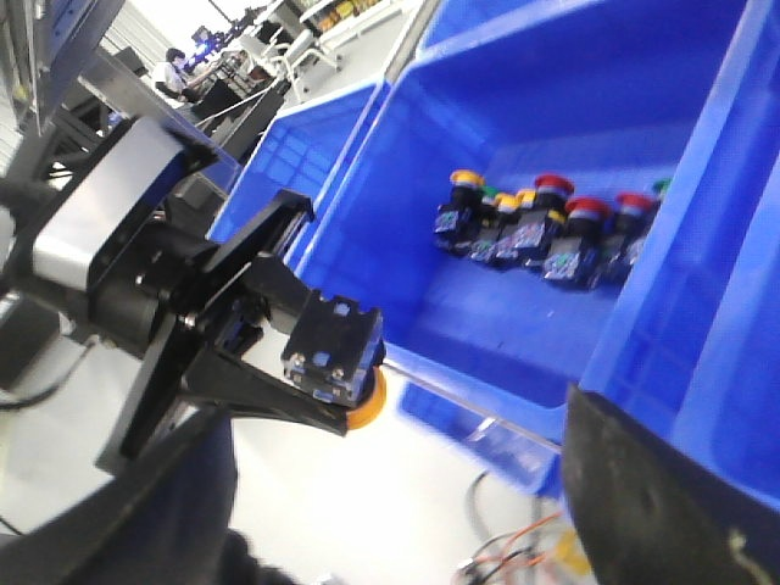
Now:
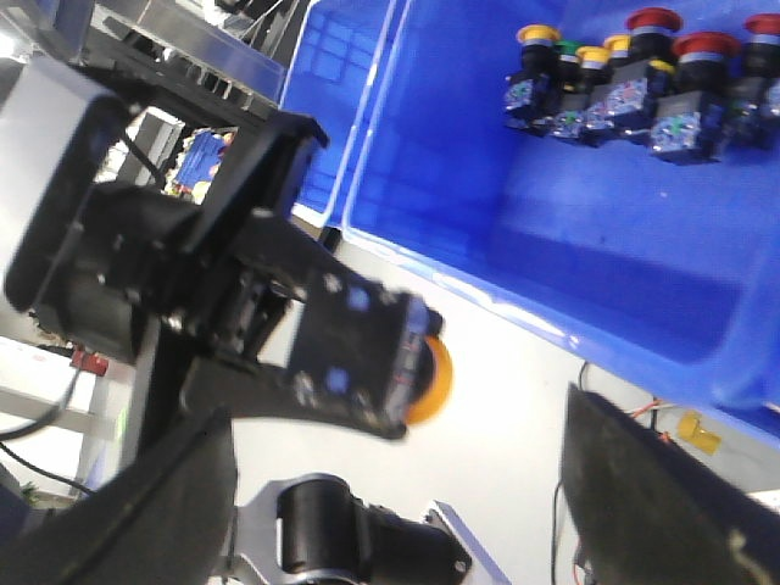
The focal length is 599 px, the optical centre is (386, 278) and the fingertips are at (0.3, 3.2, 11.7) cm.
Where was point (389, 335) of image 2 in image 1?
[361, 335]
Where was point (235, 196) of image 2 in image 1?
[244, 242]
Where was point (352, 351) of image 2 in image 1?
[335, 341]
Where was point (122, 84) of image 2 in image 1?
[193, 147]
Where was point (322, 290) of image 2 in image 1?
[317, 301]
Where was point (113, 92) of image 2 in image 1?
[188, 151]
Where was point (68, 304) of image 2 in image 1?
[99, 298]
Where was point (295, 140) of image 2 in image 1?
[293, 212]
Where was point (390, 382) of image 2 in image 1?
[356, 367]
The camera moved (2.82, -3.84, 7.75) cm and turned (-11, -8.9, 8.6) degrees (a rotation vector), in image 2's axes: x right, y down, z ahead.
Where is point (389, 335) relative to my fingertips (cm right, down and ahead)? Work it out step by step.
Same point in image 1: (361, 335)
Lens distortion: small
Corrected for the turn = (361, 335) rotated by (11, 8.9, -8.6) degrees = (454, 216)
Parallax in y = 216 - 335 = -119 px
Pixels from centre = 216 - 278 = -62 px
Depth = (focal length * move down - pixels from centre * move ahead) / parallax = (599 * (-3.84) - (-62) * 7.75) / (-119) = (-2300.16 - (-480.5)) / (-119) = -1819.66 / (-119) = 15.3 cm
Right of the camera = (x - centre x) * depth / focal length = (389 - 386) * 15.3 / 599 = 0.1 cm
Down from the camera = (y - centre y) * depth / focal length = (335 - 278) * 15.3 / 599 = 1.5 cm
Offset = (right, down, depth) - fingertips = (0.1, 1.5, 15.3) - (0.3, 3.2, 11.7) = (-0.2, -1.7, 3.6) cm
Would closing now pinch that exact spot? no
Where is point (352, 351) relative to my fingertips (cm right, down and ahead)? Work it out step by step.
Same point in image 1: (335, 341)
Lens distortion: small
Corrected for the turn = (335, 341) rotated by (11, 8.9, -8.6) degrees = (430, 226)
Parallax in y = 226 - 351 = -125 px
Pixels from centre = 226 - 278 = -52 px
Depth = (focal length * move down - pixels from centre * move ahead) / parallax = (599 * (-3.84) - (-52) * 7.75) / (-125) = (-2300.16 - (-403)) / (-125) = -1897.16 / (-125) = 15.2 cm
Right of the camera = (x - centre x) * depth / focal length = (352 - 386) * 15.2 / 599 = -0.9 cm
Down from the camera = (y - centre y) * depth / focal length = (351 - 278) * 15.2 / 599 = 1.9 cm
Offset = (right, down, depth) - fingertips = (-0.9, 1.9, 15.2) - (0.3, 3.2, 11.7) = (-1.2, -1.3, 3.5) cm
Would closing now pinch that exact spot? no
